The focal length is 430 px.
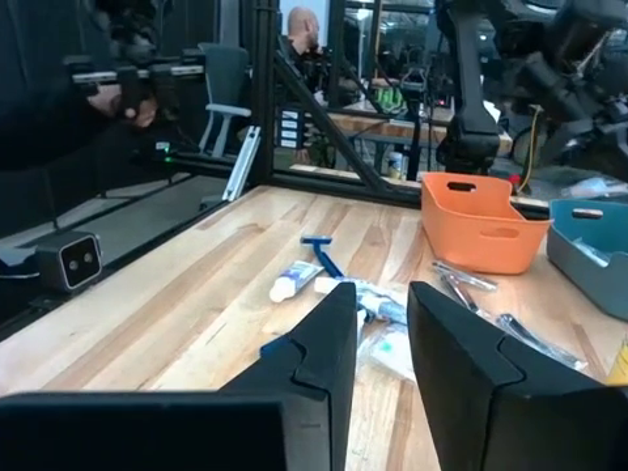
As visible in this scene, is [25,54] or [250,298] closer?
[250,298]

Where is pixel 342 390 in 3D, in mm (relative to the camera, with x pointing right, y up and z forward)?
(5, -26, 72)

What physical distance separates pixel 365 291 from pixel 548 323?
19.4cm

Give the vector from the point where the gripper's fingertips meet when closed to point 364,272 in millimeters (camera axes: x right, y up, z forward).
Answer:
(41, -26, 397)

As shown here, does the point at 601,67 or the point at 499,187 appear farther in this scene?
the point at 499,187

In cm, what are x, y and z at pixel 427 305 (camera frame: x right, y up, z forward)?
(2.4, -1.5, 8.9)

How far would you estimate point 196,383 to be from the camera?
325 millimetres

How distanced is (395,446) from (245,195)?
52.9 cm

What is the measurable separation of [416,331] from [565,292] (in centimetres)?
48.5

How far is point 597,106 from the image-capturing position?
1.482ft

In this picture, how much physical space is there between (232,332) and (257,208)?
0.328 m

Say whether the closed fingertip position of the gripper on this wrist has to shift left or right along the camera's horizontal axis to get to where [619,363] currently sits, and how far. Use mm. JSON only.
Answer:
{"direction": "right", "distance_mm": 208}

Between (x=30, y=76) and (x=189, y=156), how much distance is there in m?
1.782

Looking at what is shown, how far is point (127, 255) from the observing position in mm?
507

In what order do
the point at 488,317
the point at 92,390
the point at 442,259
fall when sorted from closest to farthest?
the point at 92,390
the point at 488,317
the point at 442,259

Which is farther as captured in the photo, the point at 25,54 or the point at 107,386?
the point at 25,54

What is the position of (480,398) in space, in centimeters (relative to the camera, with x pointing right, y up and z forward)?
(2.5, -2.5, 6.2)

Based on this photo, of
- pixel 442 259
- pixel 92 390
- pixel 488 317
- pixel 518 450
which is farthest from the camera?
pixel 442 259

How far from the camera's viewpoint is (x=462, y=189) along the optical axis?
0.669 m

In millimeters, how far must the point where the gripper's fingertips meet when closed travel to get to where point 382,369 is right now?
261

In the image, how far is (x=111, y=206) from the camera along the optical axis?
9.198 ft

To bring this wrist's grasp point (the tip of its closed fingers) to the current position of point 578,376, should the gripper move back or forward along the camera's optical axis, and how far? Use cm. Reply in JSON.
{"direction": "back", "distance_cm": 4.9}

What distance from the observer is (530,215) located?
695 millimetres

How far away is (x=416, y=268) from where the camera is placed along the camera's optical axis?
20.62 inches

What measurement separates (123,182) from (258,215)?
2690 millimetres

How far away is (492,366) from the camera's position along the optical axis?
0.062 metres

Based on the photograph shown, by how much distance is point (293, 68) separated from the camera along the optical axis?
0.737 m
